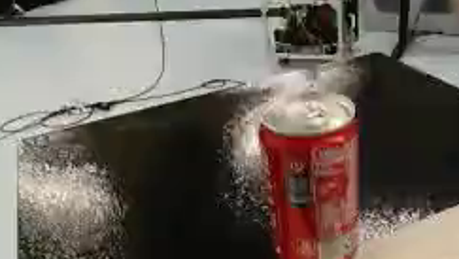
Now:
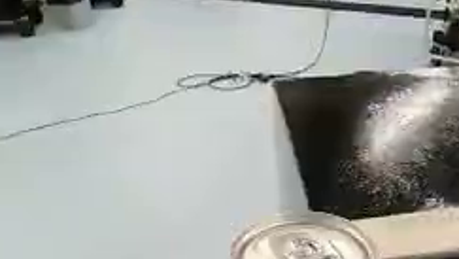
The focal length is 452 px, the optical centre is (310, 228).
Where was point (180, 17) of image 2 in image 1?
out of view
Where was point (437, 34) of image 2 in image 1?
[277, 33]
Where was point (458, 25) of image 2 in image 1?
[295, 21]
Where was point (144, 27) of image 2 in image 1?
out of view
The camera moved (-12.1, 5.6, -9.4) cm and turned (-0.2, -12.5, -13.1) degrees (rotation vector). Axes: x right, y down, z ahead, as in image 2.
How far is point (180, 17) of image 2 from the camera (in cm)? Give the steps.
Match in image 1: out of view, so can't triangulate
Depth by eye ≈ 401.9 cm
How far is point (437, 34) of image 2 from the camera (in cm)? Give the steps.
Match in image 1: (277, 33)
Lens distortion: small
Without the rotation = (277, 33) rotated by (0.2, 12.5, 13.1) degrees = (422, 36)
Parallax in x = 422 - 437 = -15 px
Pixels from centre = 422 - 310 = 112 px
Depth = (focal length · move right - pixels from centre · move ahead) / parallax = (452 · (-12.1) - 112 · (-9.4)) / (-15) = (-5469.2 - (-1052.8)) / (-15) = -4416.4 / (-15) = 294.4 cm
